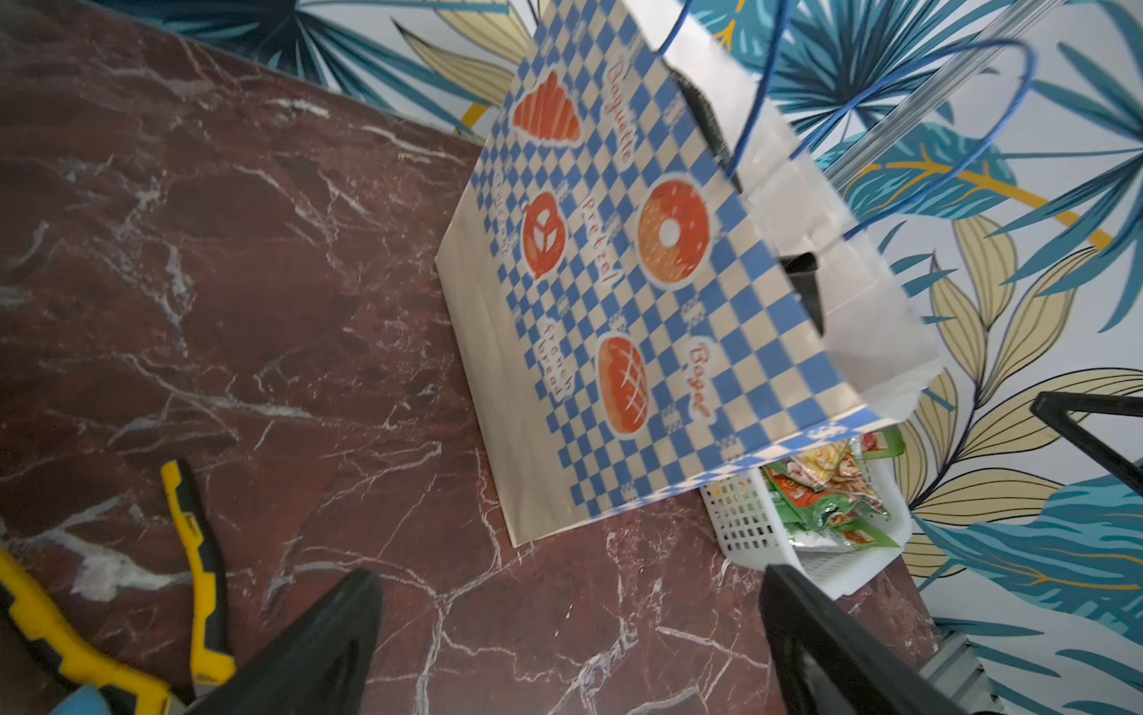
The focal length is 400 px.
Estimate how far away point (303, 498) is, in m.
0.28
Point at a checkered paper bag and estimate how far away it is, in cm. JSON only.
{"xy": [652, 370], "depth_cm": 20.5}
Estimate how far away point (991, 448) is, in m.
0.60
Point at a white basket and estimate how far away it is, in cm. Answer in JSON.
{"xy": [744, 515], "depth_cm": 39.8}
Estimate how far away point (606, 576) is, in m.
0.36
